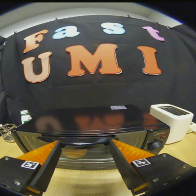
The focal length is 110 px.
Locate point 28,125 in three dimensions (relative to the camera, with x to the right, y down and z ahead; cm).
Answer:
(-18.9, 8.4, 23.6)

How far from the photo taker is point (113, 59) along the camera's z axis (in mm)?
693

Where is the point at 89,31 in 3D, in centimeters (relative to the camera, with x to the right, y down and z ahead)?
(-4.5, -59.5, 67.3)

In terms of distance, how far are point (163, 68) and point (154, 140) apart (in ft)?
2.378

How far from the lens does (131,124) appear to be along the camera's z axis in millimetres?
230

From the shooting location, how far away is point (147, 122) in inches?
9.19

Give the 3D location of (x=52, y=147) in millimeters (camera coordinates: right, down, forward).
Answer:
(-59, 76, 117)

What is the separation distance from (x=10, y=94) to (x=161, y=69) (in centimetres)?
136.9

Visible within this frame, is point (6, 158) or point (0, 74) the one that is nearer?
point (6, 158)

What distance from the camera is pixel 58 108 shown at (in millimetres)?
777

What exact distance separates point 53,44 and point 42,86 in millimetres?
413

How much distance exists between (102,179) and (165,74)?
847mm

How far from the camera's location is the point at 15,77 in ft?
2.429

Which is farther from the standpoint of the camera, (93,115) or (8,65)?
(8,65)

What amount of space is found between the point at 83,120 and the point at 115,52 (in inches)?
24.51

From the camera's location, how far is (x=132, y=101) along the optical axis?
73.6 centimetres

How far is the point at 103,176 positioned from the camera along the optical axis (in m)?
0.224

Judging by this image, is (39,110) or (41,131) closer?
(41,131)

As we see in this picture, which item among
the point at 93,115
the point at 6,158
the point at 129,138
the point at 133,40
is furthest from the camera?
the point at 133,40

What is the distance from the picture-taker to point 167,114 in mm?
355

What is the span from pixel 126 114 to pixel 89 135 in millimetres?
153

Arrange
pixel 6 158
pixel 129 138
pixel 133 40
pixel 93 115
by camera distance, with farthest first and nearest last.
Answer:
1. pixel 133 40
2. pixel 93 115
3. pixel 129 138
4. pixel 6 158

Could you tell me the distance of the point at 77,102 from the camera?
759 mm
